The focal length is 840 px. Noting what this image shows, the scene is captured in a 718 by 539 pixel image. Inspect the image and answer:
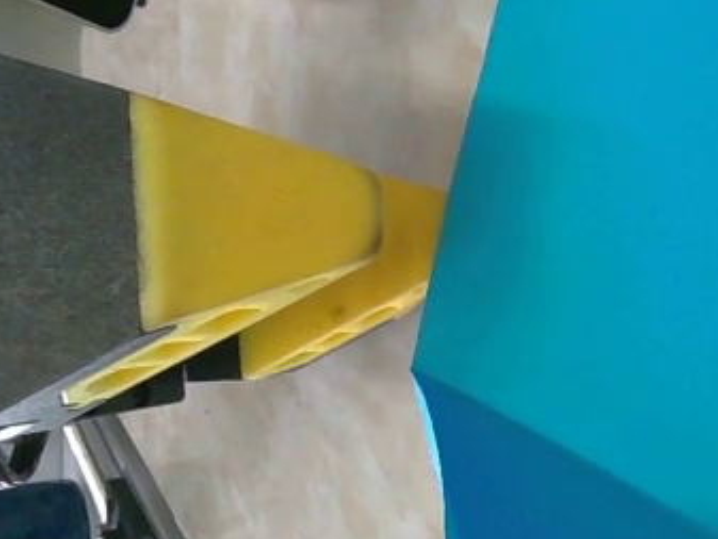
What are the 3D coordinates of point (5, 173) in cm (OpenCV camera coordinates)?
(-5.3, -1.4, 13.4)

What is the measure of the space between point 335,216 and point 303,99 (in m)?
0.150

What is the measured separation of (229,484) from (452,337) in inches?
8.73

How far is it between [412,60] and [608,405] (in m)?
0.122

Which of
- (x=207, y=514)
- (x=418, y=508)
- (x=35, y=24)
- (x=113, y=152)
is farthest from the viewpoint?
(x=207, y=514)

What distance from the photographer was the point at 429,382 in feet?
0.541

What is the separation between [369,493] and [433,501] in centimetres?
3.5

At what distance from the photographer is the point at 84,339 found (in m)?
0.130

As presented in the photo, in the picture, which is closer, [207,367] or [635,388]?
[635,388]

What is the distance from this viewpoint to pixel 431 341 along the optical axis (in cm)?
16.9

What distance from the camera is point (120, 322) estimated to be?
0.420 feet

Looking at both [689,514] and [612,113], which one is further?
[612,113]

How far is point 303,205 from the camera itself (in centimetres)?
13.4

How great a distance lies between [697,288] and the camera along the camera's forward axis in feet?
0.373

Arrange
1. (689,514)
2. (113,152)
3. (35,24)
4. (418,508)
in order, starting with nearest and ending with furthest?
(689,514)
(113,152)
(35,24)
(418,508)

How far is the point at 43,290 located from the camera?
13.2 centimetres

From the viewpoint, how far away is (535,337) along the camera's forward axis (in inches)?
5.52

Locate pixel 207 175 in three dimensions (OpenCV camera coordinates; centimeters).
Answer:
(-2.2, -1.4, 12.9)

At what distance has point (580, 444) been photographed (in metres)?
0.126

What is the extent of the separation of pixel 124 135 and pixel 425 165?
99 mm

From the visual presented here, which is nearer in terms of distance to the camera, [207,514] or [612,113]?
[612,113]

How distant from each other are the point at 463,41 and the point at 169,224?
0.099 meters

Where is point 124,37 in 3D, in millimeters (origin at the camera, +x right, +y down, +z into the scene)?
(-131, -130, 494)
